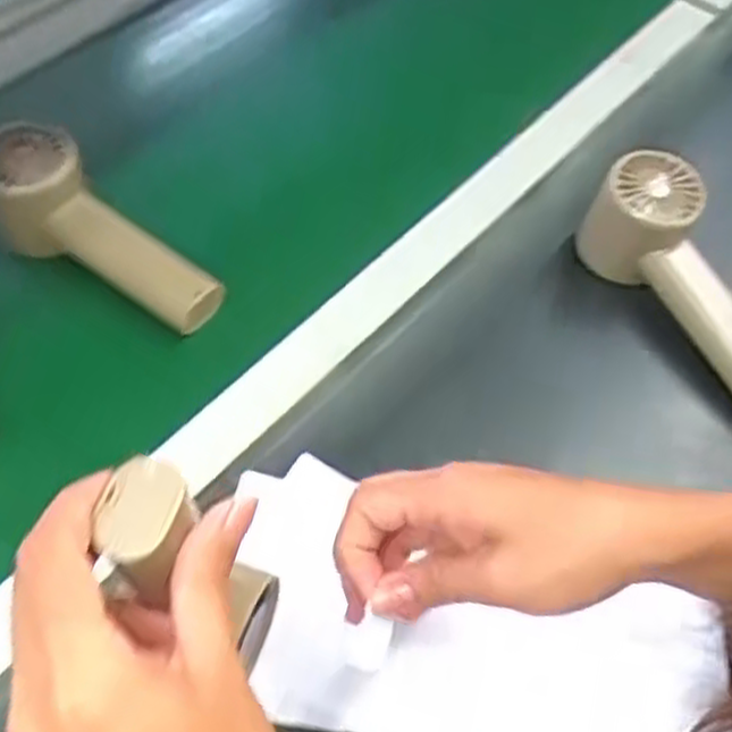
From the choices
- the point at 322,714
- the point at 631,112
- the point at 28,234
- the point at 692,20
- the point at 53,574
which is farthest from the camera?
the point at 692,20

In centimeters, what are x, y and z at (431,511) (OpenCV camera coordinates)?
(2.5, 5.6, 34.1)

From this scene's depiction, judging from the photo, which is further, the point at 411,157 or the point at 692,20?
the point at 411,157

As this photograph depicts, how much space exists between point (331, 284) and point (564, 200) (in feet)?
3.21

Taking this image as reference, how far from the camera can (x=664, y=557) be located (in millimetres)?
332

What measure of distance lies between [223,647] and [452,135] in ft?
3.15

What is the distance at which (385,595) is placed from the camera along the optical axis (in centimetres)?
35.2

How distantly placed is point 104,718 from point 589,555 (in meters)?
0.18

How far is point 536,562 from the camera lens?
327 mm

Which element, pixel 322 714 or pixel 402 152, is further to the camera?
pixel 402 152

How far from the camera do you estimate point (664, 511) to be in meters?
0.34

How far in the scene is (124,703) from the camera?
24.1cm

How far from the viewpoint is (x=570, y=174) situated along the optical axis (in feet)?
1.89

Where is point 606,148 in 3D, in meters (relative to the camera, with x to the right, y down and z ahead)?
(0.160, -0.145, 0.598)

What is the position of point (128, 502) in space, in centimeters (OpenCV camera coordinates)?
(-7.2, 4.1, 26.9)

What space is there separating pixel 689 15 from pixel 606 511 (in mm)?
502

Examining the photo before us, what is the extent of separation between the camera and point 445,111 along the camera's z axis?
108.1 cm

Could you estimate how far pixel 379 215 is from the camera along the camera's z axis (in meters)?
1.33

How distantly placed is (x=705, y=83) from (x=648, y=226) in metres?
0.18

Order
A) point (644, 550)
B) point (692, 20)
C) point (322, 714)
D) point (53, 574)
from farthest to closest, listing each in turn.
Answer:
point (692, 20), point (322, 714), point (644, 550), point (53, 574)

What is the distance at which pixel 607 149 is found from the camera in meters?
0.60

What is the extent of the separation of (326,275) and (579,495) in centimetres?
118.4

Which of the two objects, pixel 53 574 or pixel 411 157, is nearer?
pixel 53 574
